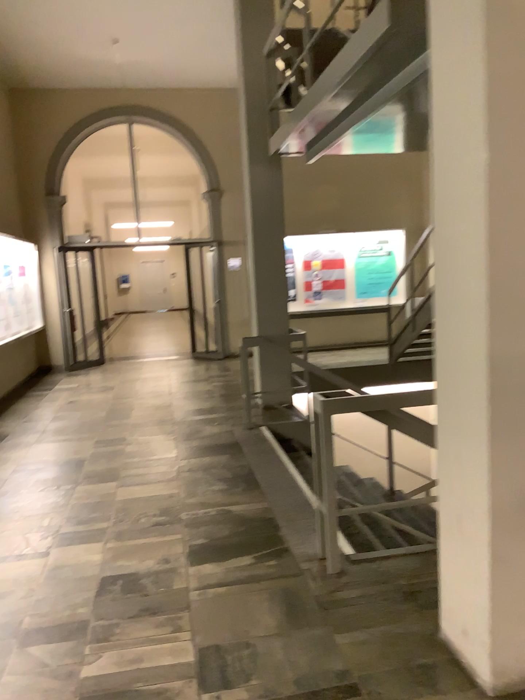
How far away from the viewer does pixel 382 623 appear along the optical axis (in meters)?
2.50

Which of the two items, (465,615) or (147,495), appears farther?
(147,495)

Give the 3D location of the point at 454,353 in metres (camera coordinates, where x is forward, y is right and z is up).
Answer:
(2.08, 0.69, -0.04)

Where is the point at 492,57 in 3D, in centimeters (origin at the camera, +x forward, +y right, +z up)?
(185, 73, 91)

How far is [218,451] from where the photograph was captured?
4988 mm

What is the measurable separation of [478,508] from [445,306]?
0.74m

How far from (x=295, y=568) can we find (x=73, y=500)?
1.85 metres

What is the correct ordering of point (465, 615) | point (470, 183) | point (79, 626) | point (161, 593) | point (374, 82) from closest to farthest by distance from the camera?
point (470, 183) → point (465, 615) → point (79, 626) → point (161, 593) → point (374, 82)

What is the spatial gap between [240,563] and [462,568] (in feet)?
4.26

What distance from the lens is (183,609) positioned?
268cm

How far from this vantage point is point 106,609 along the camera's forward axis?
271 cm

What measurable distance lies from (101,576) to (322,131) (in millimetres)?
3641

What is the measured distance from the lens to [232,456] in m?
4.84

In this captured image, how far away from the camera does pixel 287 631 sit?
8.14 feet

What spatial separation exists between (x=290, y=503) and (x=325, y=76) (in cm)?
279

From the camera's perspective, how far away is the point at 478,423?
6.81 ft

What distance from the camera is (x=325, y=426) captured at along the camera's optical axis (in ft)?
9.53

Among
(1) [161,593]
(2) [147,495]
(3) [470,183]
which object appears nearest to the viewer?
(3) [470,183]

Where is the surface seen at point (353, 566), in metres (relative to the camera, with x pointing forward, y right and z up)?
(2.98, 0.47, -1.15)

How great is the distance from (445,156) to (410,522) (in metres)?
2.59

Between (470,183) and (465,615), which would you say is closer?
(470,183)

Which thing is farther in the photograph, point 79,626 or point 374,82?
point 374,82

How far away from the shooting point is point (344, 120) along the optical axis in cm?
423
